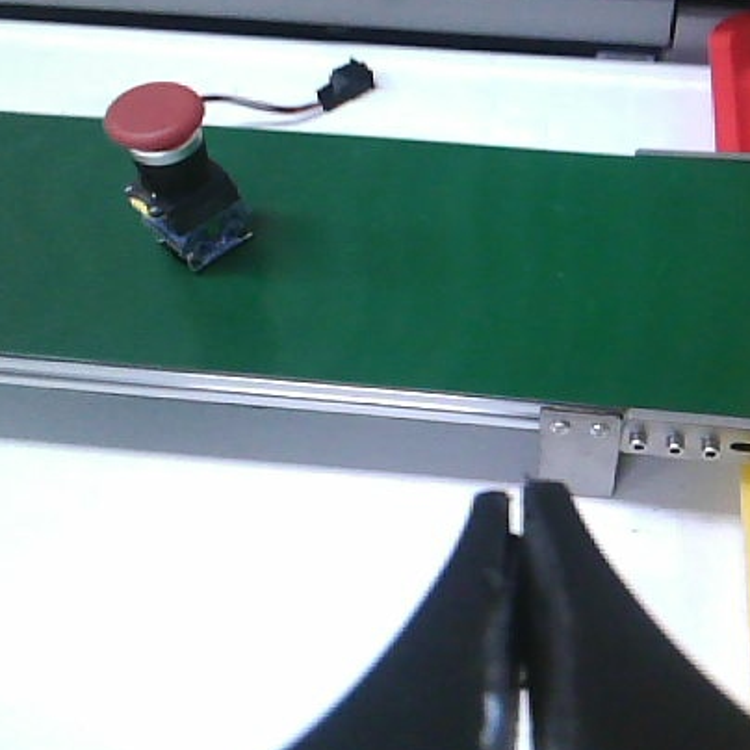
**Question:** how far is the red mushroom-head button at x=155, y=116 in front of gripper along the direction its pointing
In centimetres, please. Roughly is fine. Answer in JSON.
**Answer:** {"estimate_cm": 26}

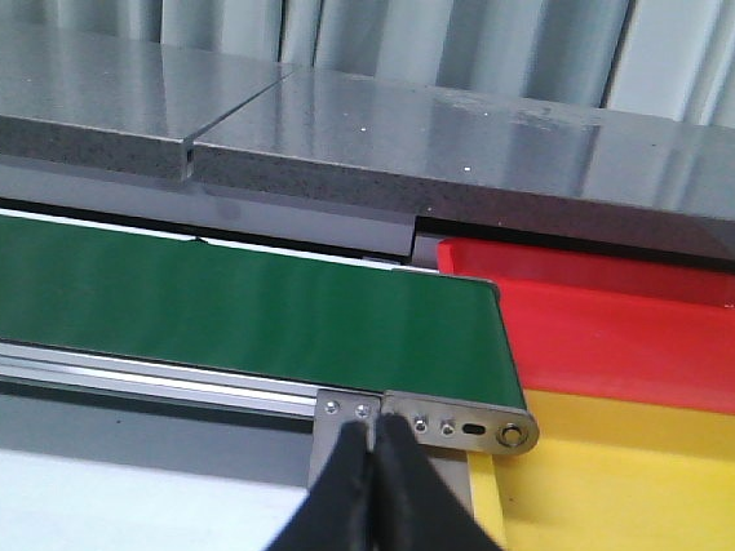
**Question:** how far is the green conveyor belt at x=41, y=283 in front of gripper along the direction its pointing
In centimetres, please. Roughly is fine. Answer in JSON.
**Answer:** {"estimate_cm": 26}

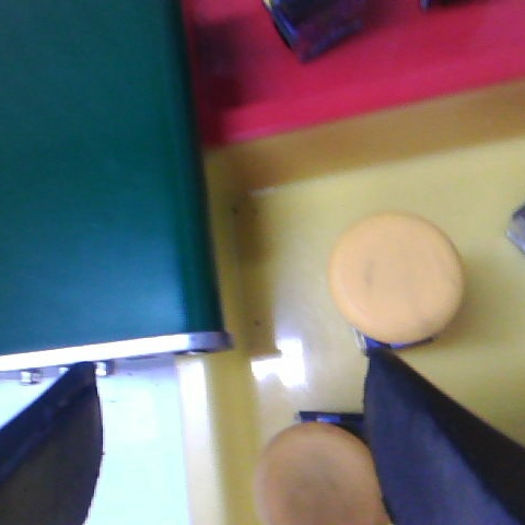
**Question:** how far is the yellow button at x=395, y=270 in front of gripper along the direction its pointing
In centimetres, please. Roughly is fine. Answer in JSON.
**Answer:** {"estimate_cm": 5}

